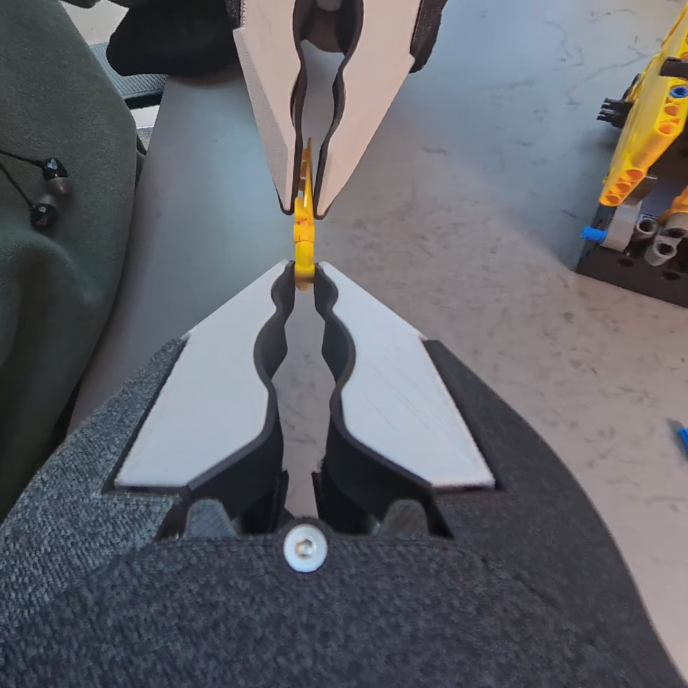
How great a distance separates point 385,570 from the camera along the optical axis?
0.177 feet

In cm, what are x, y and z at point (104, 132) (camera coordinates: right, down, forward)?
(-14.7, -13.0, 20.8)

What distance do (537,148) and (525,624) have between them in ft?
0.76

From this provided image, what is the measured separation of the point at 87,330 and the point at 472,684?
0.22 m

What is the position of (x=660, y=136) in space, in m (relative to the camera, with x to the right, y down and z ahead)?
(0.104, -0.070, 0.131)

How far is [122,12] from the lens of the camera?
31.9 cm

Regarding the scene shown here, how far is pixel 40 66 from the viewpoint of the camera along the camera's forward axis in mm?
172

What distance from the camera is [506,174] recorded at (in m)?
0.21

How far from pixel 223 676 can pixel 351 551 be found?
19mm

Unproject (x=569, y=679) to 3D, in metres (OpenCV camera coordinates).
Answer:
(0.023, 0.035, 0.048)

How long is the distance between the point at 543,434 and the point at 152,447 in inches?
6.53

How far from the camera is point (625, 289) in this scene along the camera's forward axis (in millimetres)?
191

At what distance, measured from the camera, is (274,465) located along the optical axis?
0.262 ft

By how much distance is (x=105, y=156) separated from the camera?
20.8 centimetres

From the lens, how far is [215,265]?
223 mm

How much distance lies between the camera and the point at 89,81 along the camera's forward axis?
0.20 m
